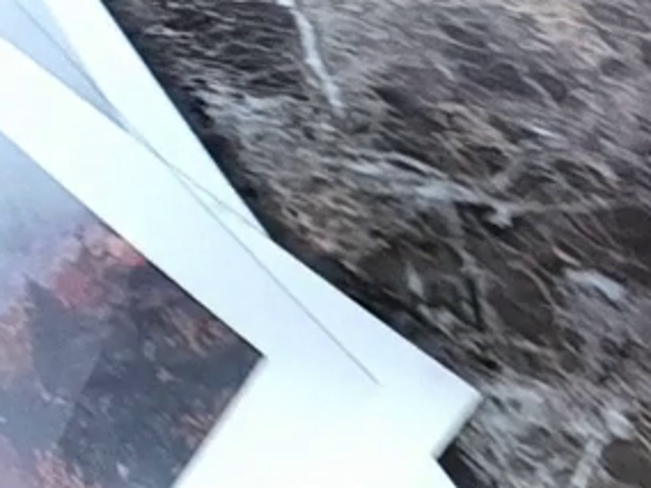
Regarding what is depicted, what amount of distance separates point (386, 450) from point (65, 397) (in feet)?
0.319

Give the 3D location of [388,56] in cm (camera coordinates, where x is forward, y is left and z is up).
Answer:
(22.1, -1.8, 5.4)

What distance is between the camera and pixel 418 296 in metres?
0.204

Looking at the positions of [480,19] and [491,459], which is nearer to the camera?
[491,459]

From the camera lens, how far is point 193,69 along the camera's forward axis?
0.782ft

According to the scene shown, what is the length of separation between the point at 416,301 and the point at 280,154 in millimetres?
58

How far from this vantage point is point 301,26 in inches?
9.08

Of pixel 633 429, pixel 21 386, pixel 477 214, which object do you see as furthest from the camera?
pixel 21 386

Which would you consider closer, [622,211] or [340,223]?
[622,211]

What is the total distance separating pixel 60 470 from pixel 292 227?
100mm

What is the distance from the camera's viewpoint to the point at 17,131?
9.77 inches

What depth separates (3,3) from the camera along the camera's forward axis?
264 mm

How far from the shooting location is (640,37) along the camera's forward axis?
20.2cm

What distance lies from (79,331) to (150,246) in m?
0.034

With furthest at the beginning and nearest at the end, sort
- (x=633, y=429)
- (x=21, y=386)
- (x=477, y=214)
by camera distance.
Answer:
(x=21, y=386) → (x=477, y=214) → (x=633, y=429)

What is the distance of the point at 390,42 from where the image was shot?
8.73 inches

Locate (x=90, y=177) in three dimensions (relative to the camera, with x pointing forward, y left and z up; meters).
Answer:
(0.236, 0.073, 0.021)

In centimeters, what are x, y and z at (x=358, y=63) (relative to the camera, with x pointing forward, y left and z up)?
(22.3, -0.9, 5.2)

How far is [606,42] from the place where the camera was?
0.671ft

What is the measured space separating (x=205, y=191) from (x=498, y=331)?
91 millimetres

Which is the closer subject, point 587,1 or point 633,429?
point 633,429

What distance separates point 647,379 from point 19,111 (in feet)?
0.691

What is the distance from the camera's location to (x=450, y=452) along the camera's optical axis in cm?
19.3
